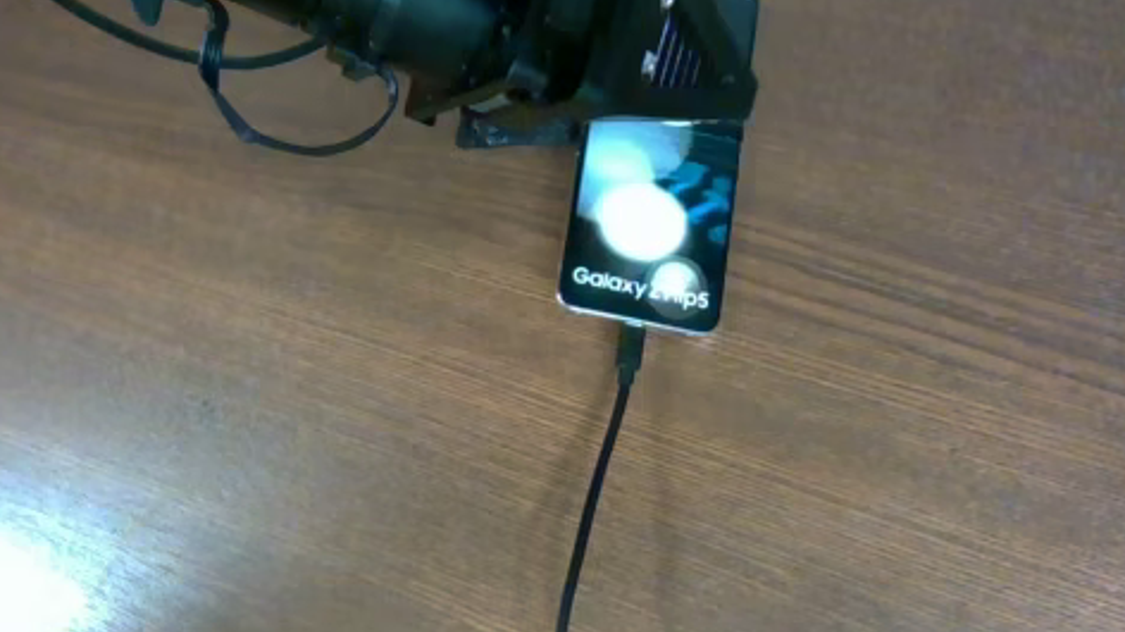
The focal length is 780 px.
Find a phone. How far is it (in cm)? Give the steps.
Position in the image: (649, 220)
Opposite edges: (573, 210), (729, 229)
Size in the image = √((729 − 573)² + (229 − 210)²) = 157 px
True size ≈ 6.9 cm
Depth = focal length × true size / size in the image = 780 × 6.9 / 157 = 34.3 cm
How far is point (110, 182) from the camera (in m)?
0.426
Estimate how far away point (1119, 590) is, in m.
0.283
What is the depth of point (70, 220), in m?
0.427
